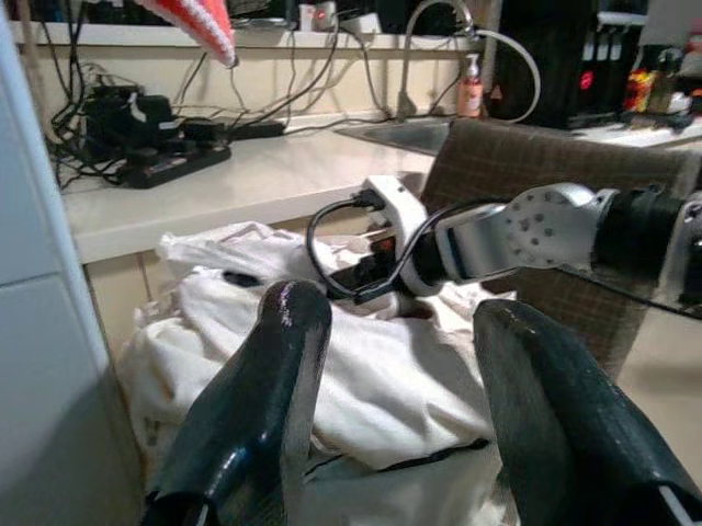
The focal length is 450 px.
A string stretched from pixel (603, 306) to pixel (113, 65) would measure 94.7 centimetres.
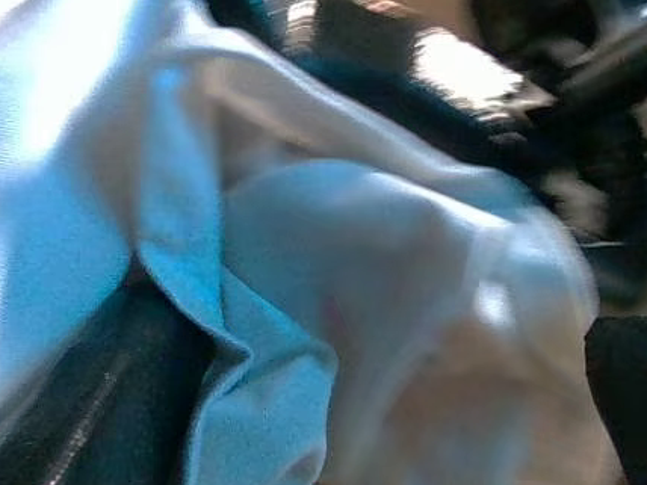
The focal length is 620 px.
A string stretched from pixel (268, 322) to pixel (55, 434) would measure 3.6 centimetres.
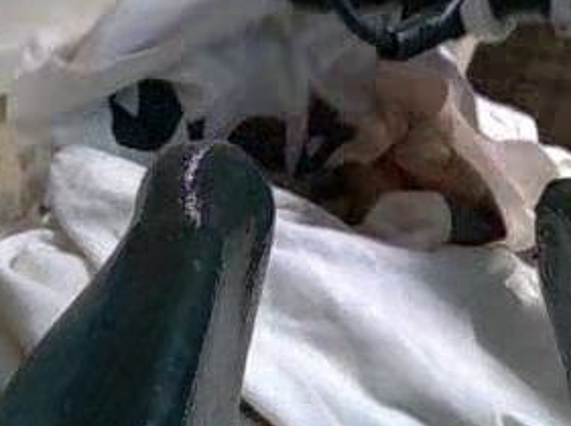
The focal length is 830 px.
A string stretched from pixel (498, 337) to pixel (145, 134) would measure 19.7 centimetres.
